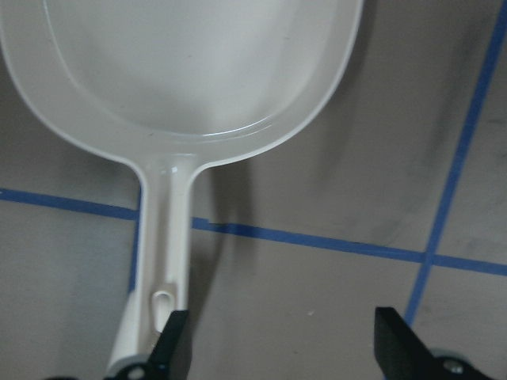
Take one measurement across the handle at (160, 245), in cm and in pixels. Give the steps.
Real size ≈ 12.5 cm
Edge pixels: (145, 353), (173, 155)
Apparent size = √((173 − 145)² + (353 − 155)²) = 200 px
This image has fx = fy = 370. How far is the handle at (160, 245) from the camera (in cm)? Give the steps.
Depth = focal length × real size / apparent size = 370 × 12.5 / 200 = 23.1 cm
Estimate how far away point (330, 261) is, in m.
0.311
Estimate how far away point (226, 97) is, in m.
0.274
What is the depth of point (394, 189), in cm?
29.7
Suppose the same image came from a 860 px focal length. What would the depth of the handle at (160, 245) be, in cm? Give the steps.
Depth = focal length × real size / apparent size = 860 × 12.5 / 200 = 53.8 cm
